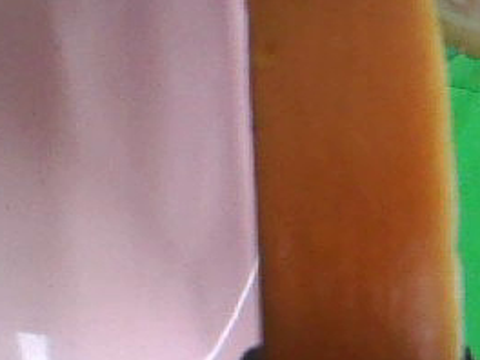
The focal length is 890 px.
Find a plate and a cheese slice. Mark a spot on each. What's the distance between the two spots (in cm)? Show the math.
Plate: at (15, 233), depth ≈ 19.2 cm
Cheese slice: at (350, 100), depth ≈ 7.6 cm
Gap in the image plane ≈ 7.4 cm
Depth gap = 19.2 - 7.6 = 11.6 cm
Total distance = √(gap in the image plane² + depth gap²) = √(7.4² + 11.6²) = 13.8 cm
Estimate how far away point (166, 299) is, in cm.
22.5
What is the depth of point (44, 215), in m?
0.196
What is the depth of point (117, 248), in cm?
21.2
